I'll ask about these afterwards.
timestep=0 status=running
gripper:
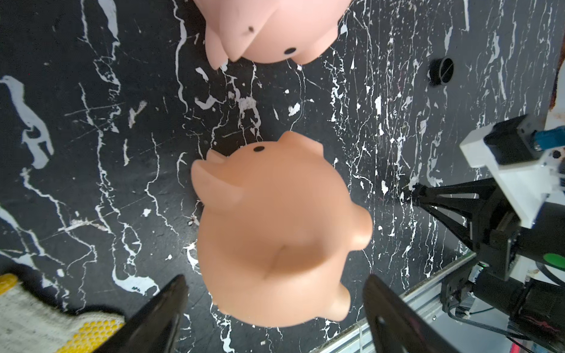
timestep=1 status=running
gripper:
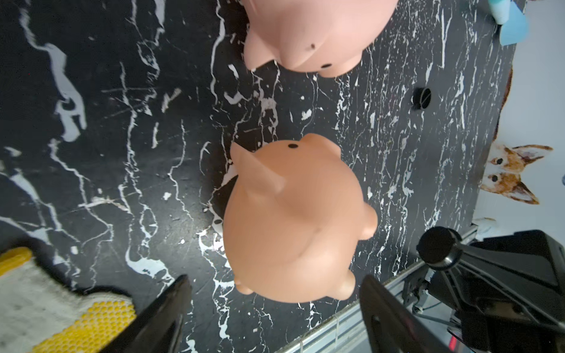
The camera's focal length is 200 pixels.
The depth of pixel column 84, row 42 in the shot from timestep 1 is 12 cm.
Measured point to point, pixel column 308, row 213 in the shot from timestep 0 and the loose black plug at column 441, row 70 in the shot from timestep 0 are 30 cm apart.
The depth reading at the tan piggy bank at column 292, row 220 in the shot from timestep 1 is 12 cm.
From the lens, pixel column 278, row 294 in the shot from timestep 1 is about 13 cm away.
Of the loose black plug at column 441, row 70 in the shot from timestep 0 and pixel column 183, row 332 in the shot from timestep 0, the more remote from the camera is the loose black plug at column 441, row 70 in the shot from timestep 0.
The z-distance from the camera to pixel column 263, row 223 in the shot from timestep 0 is 10 cm.
